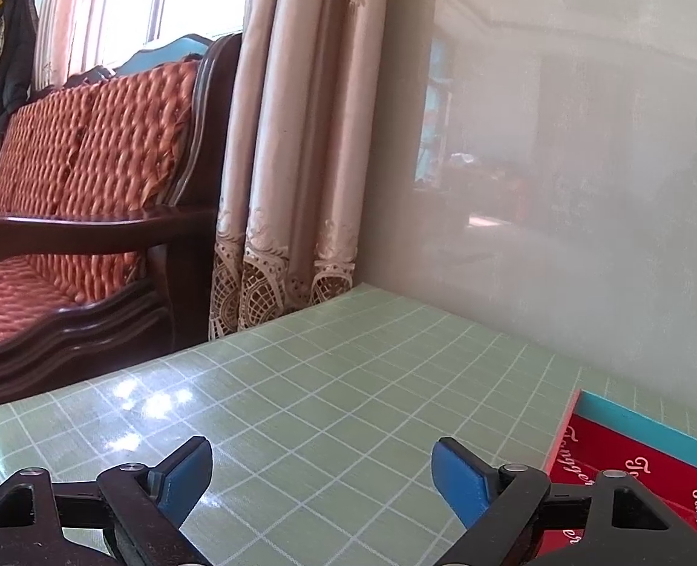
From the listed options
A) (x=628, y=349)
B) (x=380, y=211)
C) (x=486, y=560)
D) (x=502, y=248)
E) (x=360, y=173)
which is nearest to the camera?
(x=486, y=560)

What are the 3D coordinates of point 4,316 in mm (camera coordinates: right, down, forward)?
(-621, 42, 645)

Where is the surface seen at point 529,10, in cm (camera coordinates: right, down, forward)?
(25.2, -38.3, 50.7)

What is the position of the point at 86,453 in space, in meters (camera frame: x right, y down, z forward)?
(-0.162, 0.102, 0.231)

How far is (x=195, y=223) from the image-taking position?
67.9 cm

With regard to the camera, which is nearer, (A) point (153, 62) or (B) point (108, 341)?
(B) point (108, 341)

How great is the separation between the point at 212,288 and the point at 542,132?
0.52m

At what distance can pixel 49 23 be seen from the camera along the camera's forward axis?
1.33 metres

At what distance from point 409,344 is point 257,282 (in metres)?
0.25

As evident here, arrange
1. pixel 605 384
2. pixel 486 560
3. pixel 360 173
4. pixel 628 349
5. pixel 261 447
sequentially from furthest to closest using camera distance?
pixel 360 173 → pixel 628 349 → pixel 605 384 → pixel 261 447 → pixel 486 560

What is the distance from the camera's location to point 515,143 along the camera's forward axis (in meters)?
0.56

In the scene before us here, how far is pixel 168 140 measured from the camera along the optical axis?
709 mm

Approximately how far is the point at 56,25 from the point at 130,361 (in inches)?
61.40

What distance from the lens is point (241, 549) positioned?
193 mm

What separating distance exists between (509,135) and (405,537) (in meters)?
0.51

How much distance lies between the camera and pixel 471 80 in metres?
0.57

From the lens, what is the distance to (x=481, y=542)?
0.216 ft

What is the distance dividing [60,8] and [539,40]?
1758 mm

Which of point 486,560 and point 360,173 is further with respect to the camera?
point 360,173

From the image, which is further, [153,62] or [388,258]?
[153,62]

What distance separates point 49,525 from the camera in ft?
0.19

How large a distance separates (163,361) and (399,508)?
0.23m

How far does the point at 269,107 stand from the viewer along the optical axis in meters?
0.57
